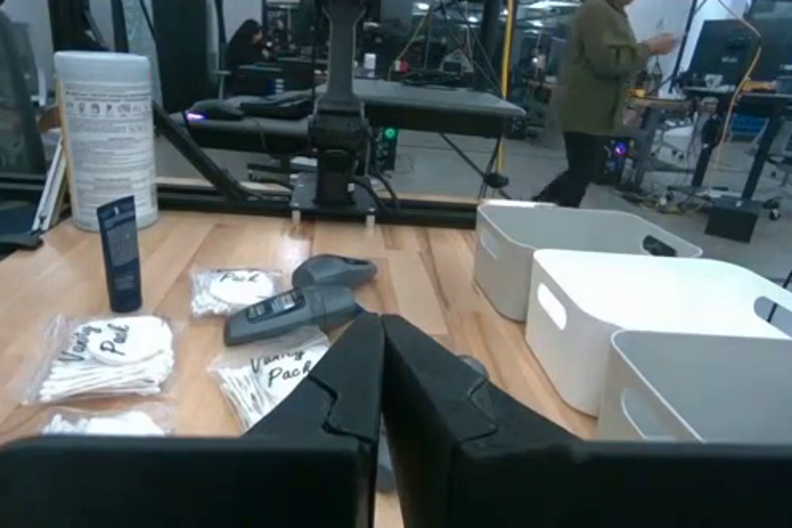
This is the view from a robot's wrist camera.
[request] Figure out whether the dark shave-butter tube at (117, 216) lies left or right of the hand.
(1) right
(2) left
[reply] 2
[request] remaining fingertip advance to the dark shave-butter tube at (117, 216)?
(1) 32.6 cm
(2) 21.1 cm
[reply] 1
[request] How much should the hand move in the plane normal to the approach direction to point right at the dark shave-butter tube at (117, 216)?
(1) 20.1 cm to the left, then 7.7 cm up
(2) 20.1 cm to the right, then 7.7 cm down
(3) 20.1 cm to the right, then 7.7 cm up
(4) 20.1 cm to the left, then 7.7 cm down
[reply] 4
